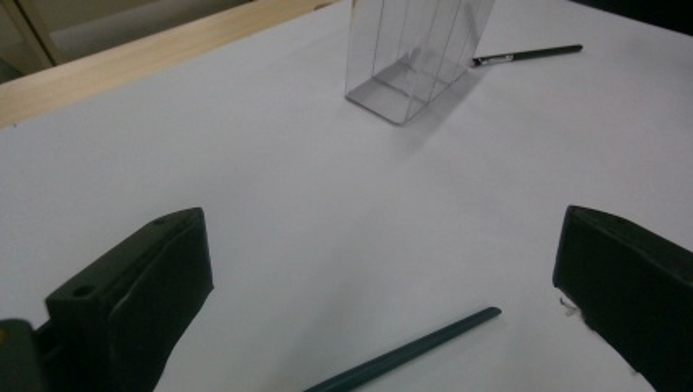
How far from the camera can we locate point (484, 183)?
24.5 cm

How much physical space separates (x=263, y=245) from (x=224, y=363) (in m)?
0.063

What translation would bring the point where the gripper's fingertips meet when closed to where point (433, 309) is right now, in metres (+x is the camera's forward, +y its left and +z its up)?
(0.068, -0.035, -0.051)

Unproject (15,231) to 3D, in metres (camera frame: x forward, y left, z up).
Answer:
(0.189, 0.178, -0.019)

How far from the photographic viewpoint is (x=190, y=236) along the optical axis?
0.077m

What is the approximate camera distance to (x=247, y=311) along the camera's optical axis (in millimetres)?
173

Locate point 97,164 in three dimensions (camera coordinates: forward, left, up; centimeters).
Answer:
(22.5, 16.0, 2.1)

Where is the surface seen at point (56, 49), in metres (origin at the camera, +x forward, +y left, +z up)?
(1.142, 0.943, 0.476)

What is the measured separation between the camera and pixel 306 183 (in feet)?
0.757

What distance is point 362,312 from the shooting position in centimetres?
17.7

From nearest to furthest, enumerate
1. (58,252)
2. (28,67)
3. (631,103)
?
1. (58,252)
2. (631,103)
3. (28,67)

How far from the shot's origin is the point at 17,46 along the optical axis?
106.3cm

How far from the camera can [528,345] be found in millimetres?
174

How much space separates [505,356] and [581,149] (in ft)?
0.632

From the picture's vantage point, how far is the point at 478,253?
0.206m

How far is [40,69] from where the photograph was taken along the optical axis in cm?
113.2

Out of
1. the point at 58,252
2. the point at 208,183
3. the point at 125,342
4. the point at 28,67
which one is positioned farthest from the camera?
the point at 28,67

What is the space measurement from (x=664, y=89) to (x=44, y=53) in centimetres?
153.2

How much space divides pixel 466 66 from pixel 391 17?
126mm

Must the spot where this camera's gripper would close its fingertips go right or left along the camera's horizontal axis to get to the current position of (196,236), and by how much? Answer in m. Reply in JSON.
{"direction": "left", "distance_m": 0.043}

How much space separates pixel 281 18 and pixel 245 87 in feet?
0.590

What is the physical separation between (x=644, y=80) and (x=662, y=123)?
0.073 m

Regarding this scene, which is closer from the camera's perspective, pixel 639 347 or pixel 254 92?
pixel 639 347

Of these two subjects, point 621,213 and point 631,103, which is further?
point 631,103

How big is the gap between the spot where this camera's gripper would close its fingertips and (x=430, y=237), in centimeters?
10.7

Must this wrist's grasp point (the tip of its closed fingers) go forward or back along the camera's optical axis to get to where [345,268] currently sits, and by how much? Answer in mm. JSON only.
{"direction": "forward", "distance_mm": 79}

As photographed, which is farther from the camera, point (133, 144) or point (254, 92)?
point (254, 92)
